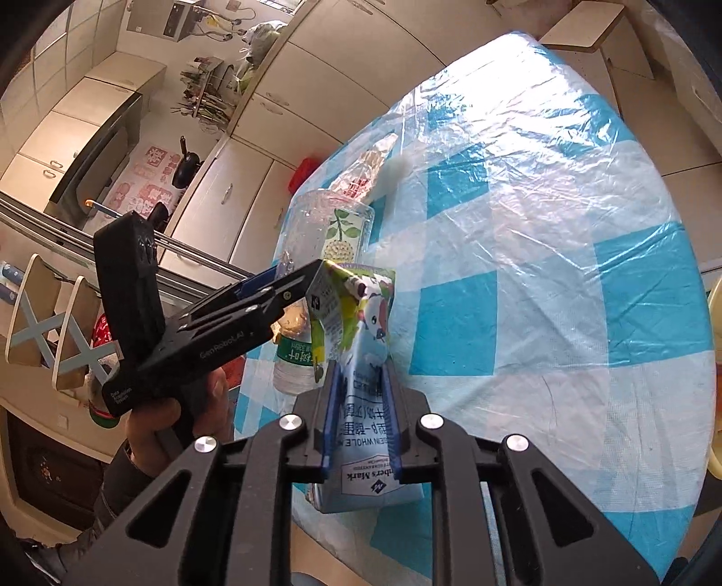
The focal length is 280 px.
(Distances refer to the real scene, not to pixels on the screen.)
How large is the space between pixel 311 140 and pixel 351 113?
1.003 feet

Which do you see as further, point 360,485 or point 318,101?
point 318,101

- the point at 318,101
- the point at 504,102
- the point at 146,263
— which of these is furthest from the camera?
the point at 318,101

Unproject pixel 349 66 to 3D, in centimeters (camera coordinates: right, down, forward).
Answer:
(-5.2, -106.1, 90.7)

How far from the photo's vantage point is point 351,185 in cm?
29.1

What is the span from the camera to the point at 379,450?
0.091 m

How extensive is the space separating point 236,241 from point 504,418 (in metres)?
1.450

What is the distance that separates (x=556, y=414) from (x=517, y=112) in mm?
204

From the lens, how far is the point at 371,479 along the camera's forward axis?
0.086 meters

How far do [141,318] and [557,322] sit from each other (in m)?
0.205

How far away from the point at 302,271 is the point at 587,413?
0.169 m

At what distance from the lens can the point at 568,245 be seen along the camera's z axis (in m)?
0.104

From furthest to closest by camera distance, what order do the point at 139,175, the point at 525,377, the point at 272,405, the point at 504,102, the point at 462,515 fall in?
the point at 139,175 → the point at 272,405 → the point at 504,102 → the point at 525,377 → the point at 462,515

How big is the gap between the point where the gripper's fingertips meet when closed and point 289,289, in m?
0.071

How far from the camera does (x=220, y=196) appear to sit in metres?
1.280

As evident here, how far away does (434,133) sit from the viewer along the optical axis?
225 mm

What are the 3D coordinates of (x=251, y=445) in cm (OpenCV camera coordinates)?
(-2.9, 3.7, 6.2)

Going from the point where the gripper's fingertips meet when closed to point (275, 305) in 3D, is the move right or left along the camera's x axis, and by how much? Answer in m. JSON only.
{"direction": "left", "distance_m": 0.048}

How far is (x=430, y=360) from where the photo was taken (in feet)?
0.501

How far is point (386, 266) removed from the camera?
0.709 ft

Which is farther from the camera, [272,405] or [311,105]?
[311,105]

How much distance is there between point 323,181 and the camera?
0.415 metres

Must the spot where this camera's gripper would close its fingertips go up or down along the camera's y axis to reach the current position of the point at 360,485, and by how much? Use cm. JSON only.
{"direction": "down", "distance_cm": 2.9}

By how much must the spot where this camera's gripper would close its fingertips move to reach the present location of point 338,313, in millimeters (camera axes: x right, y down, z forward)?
(-12, -32, 3)

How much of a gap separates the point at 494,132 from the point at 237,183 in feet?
5.018

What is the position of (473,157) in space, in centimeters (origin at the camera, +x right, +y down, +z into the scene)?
(8.4, -10.8, 17.5)

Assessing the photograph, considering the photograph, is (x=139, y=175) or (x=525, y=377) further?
(x=139, y=175)
